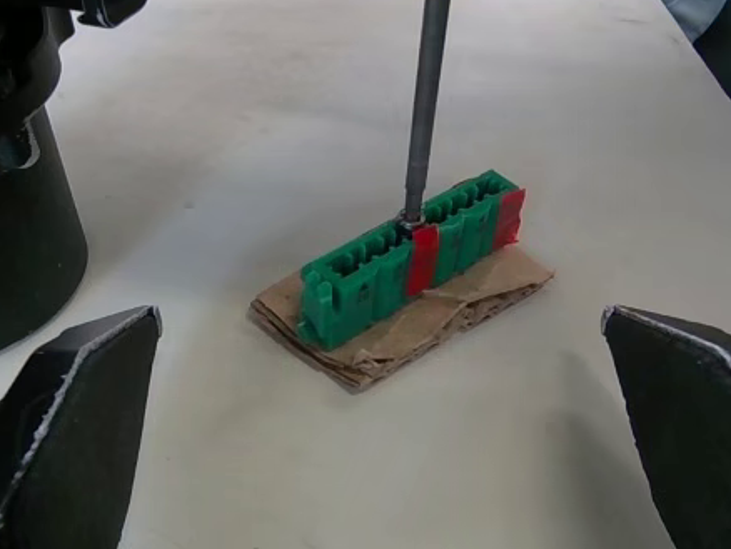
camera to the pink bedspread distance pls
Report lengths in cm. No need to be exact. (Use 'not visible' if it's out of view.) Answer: not visible
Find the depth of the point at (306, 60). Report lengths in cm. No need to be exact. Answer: 19 centimeters
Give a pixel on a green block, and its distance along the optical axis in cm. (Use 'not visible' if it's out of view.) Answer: (413, 259), 11 centimeters
